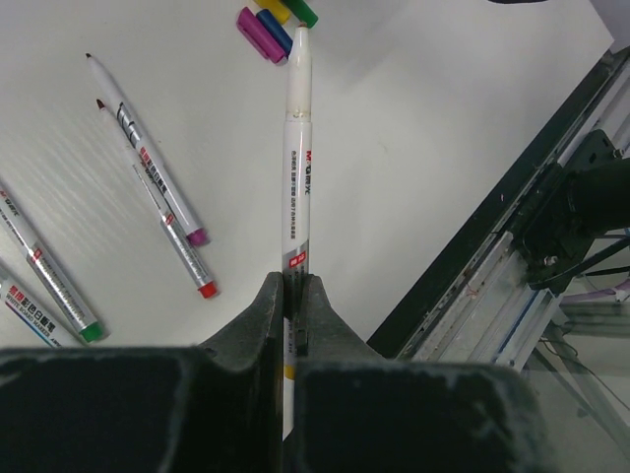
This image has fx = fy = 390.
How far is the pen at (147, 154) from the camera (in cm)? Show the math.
Actual span ≈ 13.4 cm
Edge pixels: (88, 53), (201, 245)
Apparent span = sqrt((201 - 88)^2 + (245 - 53)^2) = 223 px
Depth = focal length * actual span / apparent span = 390 * 13.4 / 223 = 23.4 cm
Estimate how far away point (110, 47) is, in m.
0.238
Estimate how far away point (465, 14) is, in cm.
38.0
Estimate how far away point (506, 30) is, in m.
0.403
